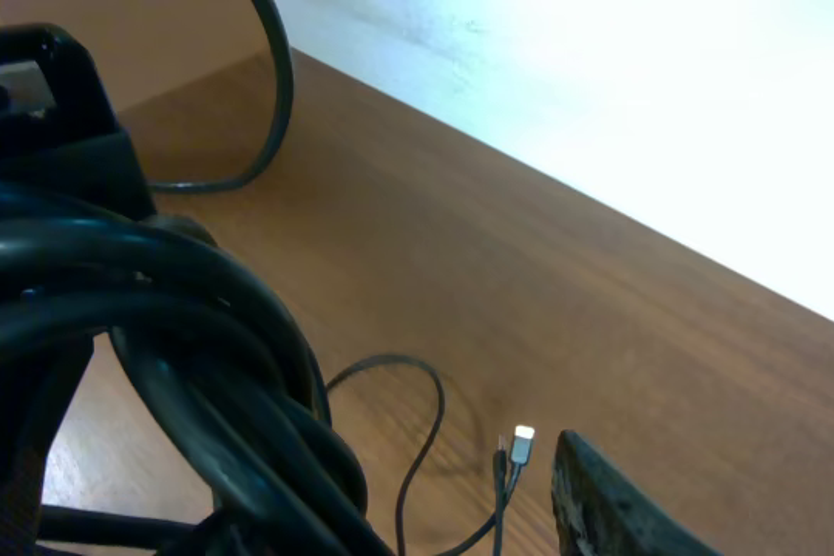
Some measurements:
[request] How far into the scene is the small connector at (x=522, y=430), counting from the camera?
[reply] 48.4 centimetres
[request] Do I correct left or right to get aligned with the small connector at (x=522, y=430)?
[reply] Right
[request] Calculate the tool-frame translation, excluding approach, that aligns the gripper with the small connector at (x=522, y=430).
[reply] 6.9 centimetres to the right / 26.5 centimetres down
